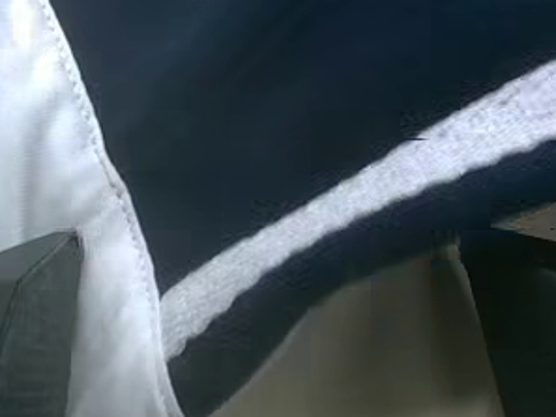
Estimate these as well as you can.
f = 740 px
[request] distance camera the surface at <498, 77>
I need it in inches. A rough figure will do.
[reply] The depth is 3 in.
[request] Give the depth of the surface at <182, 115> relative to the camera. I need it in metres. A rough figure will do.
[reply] 0.10 m from the camera.
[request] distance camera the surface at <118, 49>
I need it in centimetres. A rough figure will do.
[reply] About 10 cm.
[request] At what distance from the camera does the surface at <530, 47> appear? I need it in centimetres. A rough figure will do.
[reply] 8 cm.
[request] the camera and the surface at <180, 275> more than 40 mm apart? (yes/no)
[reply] yes
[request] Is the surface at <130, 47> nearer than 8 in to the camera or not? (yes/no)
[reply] yes
